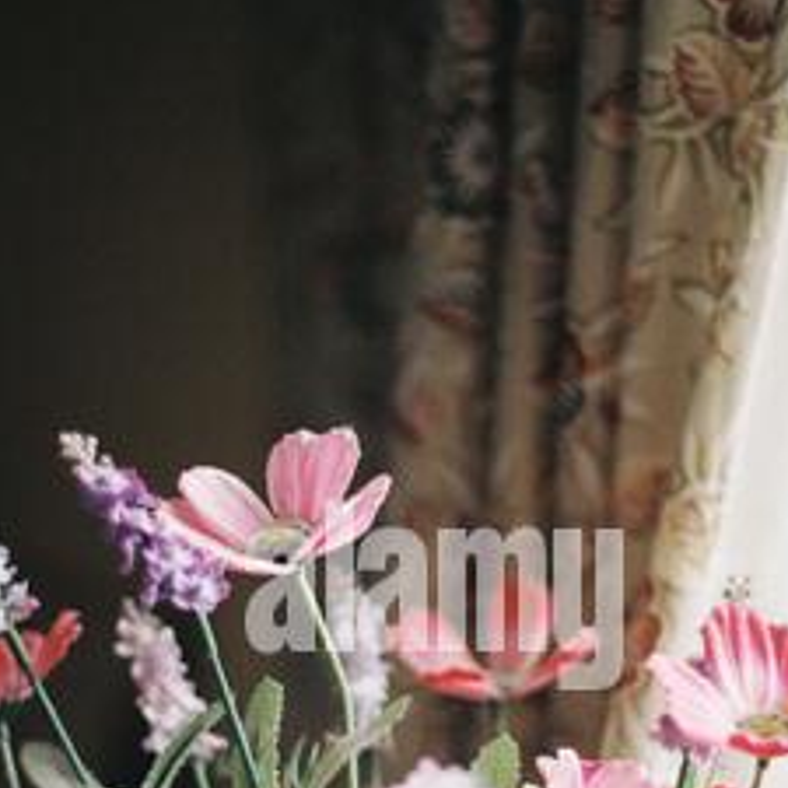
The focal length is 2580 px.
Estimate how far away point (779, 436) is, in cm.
101.8
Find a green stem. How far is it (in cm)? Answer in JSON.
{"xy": [341, 691], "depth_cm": 73.4}
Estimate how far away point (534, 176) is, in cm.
109.1
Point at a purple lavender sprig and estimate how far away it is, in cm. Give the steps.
Position in the image: (145, 534)
Edge pixels: (64, 436), (211, 611)
Size in pixels = sqrt((211 - 64)**2 + (611 - 436)**2) = 229 px
Actual size ~ 6.3 cm
Distance from the camera = focal length * actual size / size in pixels = 2580 * 6.3 / 229 = 71.0 cm
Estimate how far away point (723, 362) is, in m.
0.999
